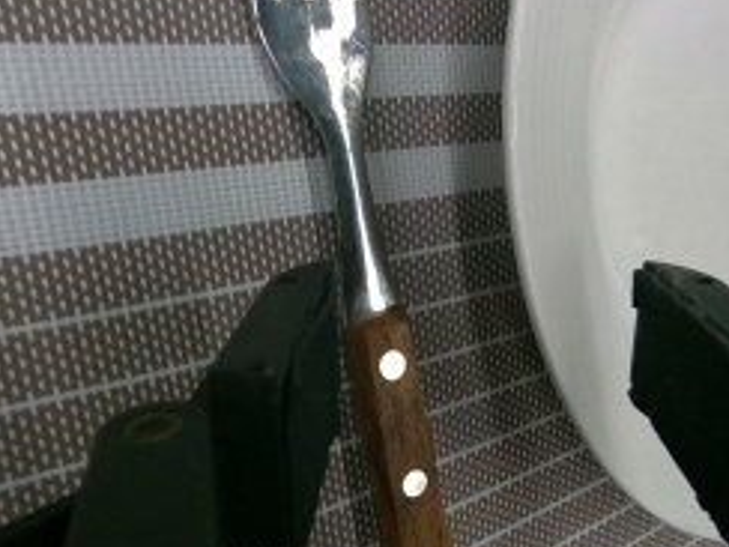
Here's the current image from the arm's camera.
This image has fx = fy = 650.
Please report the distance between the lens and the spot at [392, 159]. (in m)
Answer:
0.142
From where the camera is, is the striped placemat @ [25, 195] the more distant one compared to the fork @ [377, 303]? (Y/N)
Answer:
N
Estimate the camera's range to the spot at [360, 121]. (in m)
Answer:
0.133
